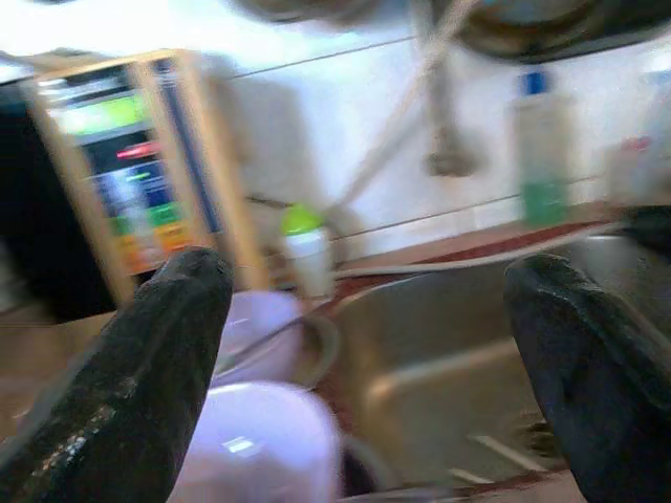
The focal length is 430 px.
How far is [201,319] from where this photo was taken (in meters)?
0.08

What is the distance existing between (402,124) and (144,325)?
1.794 ft

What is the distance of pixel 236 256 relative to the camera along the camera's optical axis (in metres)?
0.43

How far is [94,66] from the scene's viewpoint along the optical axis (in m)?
0.36

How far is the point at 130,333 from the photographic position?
64 millimetres

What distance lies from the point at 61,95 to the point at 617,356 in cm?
44.2

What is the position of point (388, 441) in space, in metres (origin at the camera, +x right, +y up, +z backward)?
(0.056, -0.213, -0.468)

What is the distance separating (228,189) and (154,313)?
0.36 metres

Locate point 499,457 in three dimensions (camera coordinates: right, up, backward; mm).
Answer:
(164, -211, -428)

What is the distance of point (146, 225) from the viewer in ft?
1.32

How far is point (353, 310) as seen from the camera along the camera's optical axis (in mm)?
508

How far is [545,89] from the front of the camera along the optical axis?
536mm

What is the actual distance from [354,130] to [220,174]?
225 millimetres

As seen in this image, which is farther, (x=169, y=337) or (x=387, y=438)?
(x=387, y=438)

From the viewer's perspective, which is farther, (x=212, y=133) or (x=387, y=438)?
(x=387, y=438)

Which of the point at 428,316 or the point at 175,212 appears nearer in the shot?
the point at 175,212

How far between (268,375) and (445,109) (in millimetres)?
410

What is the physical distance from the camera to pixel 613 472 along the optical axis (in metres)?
0.07

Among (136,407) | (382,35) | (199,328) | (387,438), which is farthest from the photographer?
(382,35)

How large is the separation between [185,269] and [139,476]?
0.04 m

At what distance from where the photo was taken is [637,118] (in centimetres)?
59.8

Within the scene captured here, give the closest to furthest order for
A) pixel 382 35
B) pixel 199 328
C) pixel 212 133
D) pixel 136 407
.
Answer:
pixel 136 407 → pixel 199 328 → pixel 212 133 → pixel 382 35

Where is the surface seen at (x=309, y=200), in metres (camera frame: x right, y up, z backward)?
(-0.039, 0.068, -0.581)
